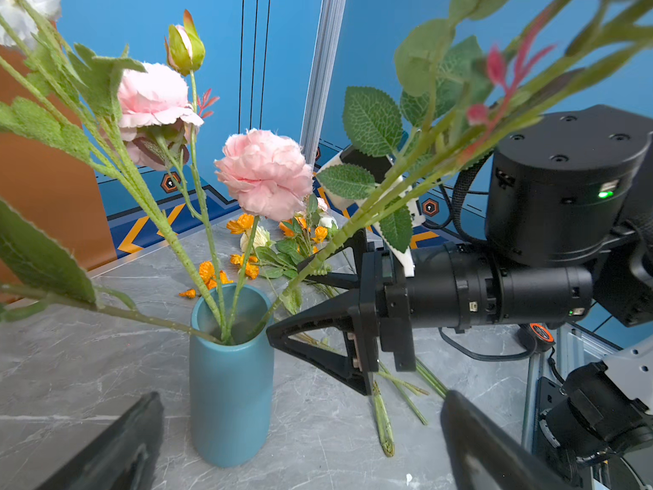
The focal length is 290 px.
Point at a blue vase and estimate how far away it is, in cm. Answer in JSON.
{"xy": [230, 370], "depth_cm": 23.9}
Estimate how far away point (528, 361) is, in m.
0.556
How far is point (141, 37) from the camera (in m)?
0.456
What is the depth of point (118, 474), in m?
0.067
